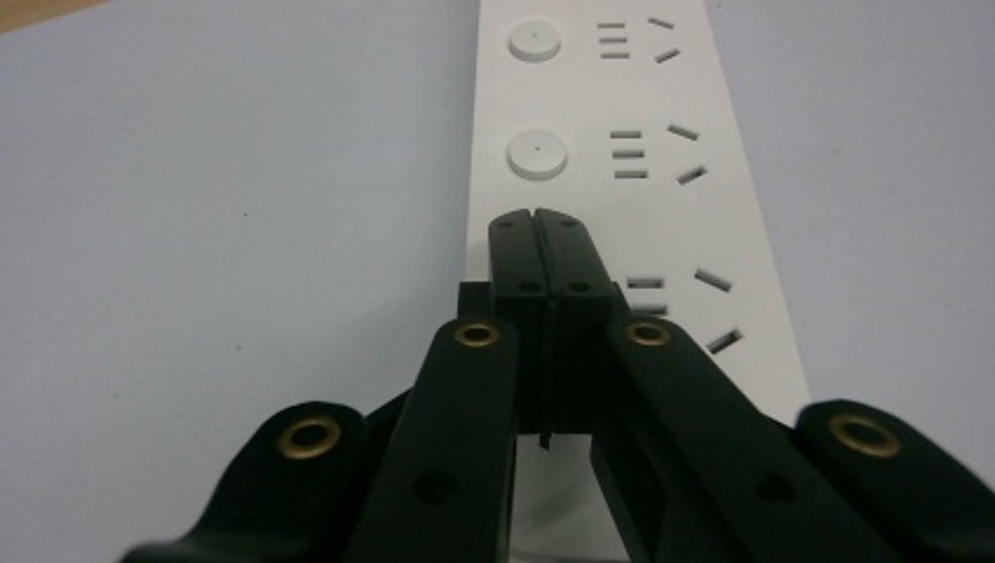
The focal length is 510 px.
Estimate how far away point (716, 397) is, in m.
0.06
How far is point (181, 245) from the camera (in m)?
0.16
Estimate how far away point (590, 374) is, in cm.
8.4
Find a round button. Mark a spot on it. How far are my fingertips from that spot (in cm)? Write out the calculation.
Where the fingertips would meet: at (520, 259), depth ≈ 10.8 cm
Round button: at (538, 153), depth ≈ 13.1 cm
Ahead = object depth - fingertip depth = 13.1 - 10.8 = 2.3 cm
Right of the fingertips ≈ 0.6 cm
Down from the fingertips ≈ -2.8 cm
Total distance = sqrt(ahead^2 + right^2 + down^2) = sqrt(2.3^2 + 0.6^2 + (-2.8)^2) = 3.7 cm
